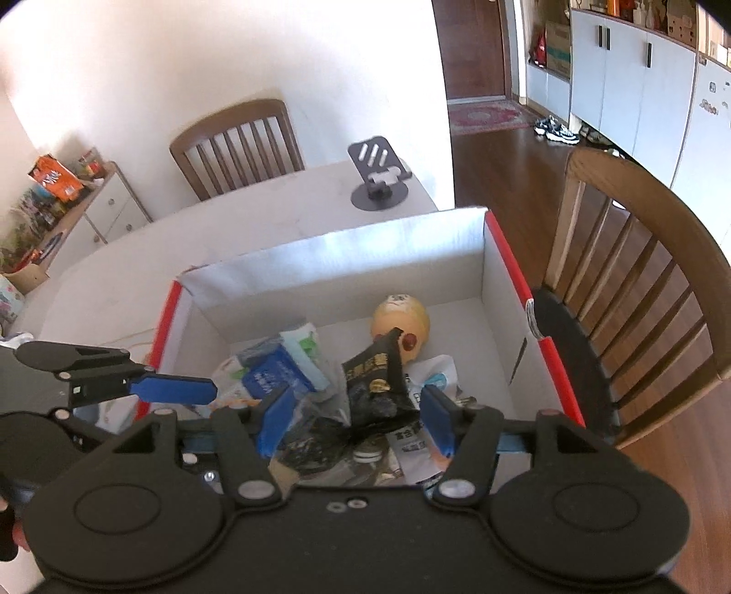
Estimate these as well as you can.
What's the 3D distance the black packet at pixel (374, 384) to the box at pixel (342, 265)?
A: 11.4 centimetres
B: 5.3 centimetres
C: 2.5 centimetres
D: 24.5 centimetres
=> A
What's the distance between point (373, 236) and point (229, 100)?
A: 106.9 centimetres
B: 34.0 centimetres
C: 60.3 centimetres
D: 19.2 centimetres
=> A
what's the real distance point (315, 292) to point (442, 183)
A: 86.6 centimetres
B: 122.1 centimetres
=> B
